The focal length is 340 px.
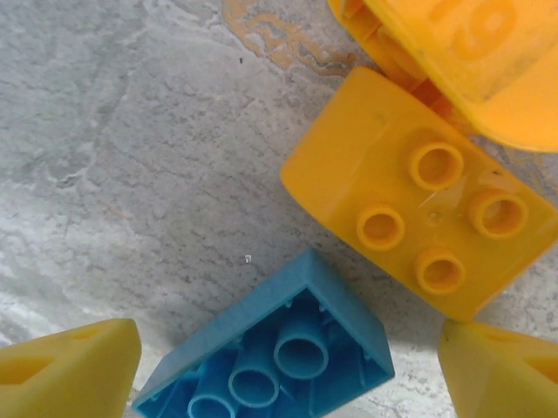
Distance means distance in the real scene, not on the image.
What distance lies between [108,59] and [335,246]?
0.257 feet

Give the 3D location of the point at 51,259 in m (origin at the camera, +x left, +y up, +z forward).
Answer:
(0.075, -0.016, 0.110)

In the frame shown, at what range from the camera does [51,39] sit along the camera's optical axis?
0.292 ft

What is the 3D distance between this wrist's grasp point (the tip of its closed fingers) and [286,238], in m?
0.027

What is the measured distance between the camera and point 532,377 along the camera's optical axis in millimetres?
61

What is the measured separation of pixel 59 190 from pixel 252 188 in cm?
5.9

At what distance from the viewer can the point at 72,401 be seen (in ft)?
0.218

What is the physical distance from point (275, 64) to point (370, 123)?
0.098 feet

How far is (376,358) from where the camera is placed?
0.077 metres

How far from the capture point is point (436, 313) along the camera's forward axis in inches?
3.84

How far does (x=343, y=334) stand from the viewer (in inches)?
3.60

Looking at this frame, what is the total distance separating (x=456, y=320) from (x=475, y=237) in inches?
1.02

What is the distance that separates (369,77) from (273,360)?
0.071 meters

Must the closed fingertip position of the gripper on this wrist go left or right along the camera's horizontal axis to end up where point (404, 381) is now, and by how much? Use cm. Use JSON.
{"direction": "right", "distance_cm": 3.6}

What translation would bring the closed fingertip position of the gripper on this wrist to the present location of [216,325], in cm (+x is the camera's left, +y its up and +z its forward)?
(2.1, 0.2, 0.6)

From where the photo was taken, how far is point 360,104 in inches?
2.82

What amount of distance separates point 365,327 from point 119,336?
0.060m

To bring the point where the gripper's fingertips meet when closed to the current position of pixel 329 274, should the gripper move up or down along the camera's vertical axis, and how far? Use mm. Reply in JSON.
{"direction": "up", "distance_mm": 18}

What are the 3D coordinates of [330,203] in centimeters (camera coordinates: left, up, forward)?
(-1.0, 0.1, 7.4)

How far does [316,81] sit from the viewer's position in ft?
0.274

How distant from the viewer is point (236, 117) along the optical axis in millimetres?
89

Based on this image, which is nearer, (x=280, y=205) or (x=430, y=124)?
(x=430, y=124)

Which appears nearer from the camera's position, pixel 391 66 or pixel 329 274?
pixel 391 66

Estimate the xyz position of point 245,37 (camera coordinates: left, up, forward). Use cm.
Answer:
(0.9, 4.2, 8.3)
